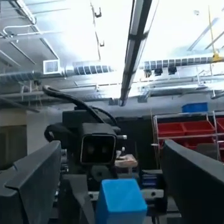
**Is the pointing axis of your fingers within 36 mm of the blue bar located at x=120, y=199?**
no

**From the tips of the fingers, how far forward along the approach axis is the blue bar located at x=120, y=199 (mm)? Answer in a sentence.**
The remaining forward travel before the fingers are even with the blue bar located at x=120, y=199 is 22 mm.

